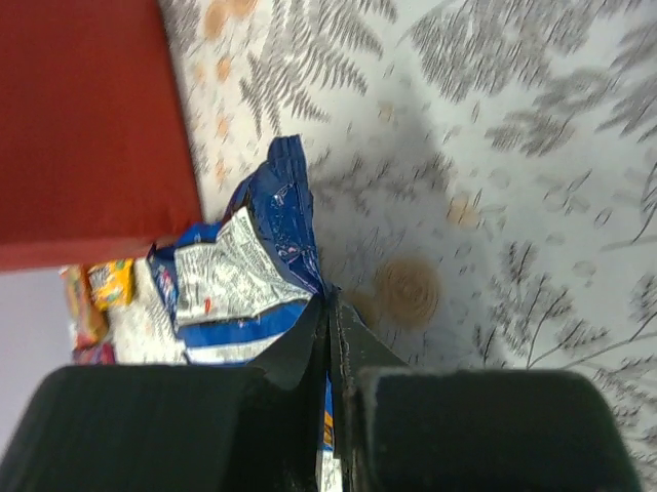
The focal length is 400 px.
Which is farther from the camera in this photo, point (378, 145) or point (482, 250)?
point (378, 145)

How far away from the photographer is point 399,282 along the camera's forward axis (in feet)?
0.707

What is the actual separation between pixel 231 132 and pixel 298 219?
0.633 feet

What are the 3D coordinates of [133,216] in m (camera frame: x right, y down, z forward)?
(-0.150, -0.026, 0.303)

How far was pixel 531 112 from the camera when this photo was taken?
163 millimetres

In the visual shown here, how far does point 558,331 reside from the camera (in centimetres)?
16.4

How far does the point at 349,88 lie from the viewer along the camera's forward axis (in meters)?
0.226

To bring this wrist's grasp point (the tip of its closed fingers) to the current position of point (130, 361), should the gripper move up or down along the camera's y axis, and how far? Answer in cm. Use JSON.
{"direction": "down", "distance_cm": 12.4}

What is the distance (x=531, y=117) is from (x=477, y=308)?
8.6cm

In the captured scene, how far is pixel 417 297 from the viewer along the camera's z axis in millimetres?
209

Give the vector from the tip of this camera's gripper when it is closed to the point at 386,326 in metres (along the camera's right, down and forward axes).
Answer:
(0.031, 0.024, 0.075)

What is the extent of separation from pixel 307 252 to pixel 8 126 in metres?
0.226

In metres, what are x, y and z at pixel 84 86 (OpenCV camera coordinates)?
(-0.177, -0.118, 0.285)

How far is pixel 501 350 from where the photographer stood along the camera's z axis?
0.181m

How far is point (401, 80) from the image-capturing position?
202 mm

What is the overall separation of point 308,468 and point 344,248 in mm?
176

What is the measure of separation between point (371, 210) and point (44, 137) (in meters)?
0.218

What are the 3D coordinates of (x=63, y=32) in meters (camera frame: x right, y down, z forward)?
(-0.188, -0.153, 0.277)

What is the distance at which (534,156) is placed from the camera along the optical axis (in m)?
0.164

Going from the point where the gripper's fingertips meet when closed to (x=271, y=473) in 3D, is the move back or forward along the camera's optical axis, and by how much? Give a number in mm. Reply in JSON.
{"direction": "back", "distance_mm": 109}

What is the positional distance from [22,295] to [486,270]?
818mm

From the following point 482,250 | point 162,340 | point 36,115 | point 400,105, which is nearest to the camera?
point 482,250

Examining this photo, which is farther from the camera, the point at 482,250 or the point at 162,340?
the point at 162,340

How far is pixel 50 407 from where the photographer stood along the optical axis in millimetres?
32

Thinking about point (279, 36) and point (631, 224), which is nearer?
point (631, 224)

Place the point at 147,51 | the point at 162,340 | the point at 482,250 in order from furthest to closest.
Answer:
the point at 162,340 > the point at 147,51 > the point at 482,250

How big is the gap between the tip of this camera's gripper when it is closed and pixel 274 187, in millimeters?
47
